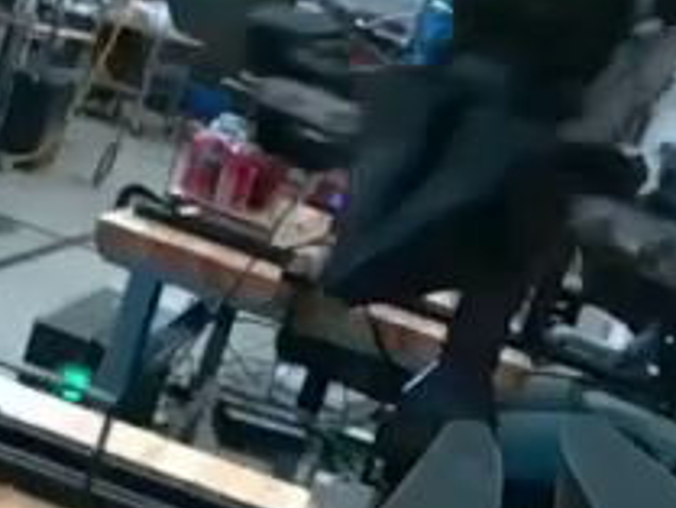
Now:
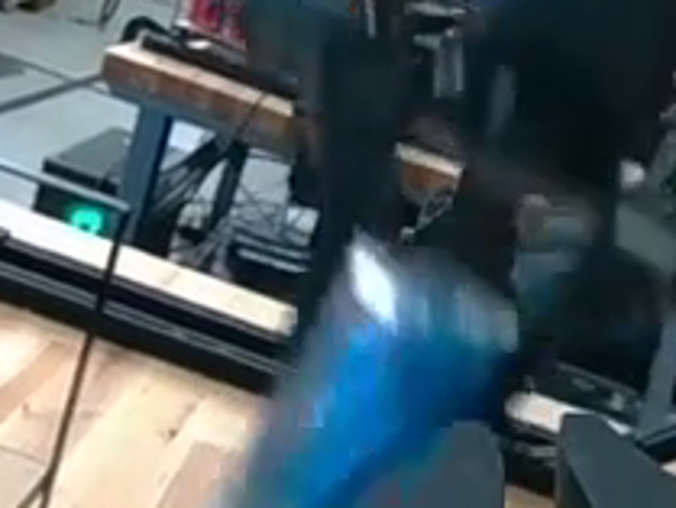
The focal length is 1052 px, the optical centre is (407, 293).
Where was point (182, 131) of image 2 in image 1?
[172, 292]
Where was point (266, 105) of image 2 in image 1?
[255, 270]
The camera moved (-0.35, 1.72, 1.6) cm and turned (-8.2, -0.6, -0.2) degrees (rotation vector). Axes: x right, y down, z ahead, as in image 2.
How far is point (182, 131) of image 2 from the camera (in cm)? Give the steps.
In image 1: (172, 292)
Lens distortion: small
With the camera's turn undone = (172, 292) rotated by (8.2, 0.6, 0.2) degrees = (181, 140)
Disparity in y = 140 − 131 = 9 px, too small to triangulate
Depth ≈ 193.5 cm
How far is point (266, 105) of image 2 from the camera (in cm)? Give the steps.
In image 1: (255, 270)
Lens distortion: small
With the camera's turn undone = (255, 270) rotated by (8.2, 0.6, 0.2) degrees = (265, 117)
Disparity in y = 117 − 105 = 12 px
Pixels from centre = 117 − 293 = -176 px
Depth = (focal length × move down − pixels from centre × move ahead) / disparity = (1052 × 1.72 − (-176) × 1.6) / 12 = (1809.44 − (-281.6)) / 12 = 2091.04 / 12 = 174.3 cm
